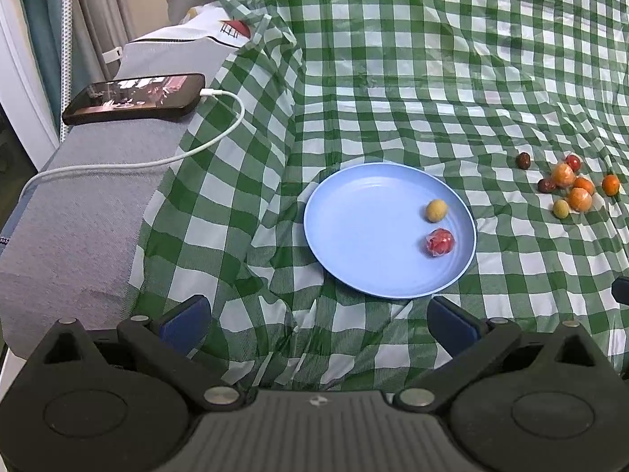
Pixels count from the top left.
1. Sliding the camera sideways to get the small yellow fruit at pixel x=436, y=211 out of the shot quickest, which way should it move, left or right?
left
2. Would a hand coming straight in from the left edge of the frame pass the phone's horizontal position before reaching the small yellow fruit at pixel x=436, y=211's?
yes
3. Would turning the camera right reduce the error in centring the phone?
no
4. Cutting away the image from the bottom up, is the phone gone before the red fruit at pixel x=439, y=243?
no
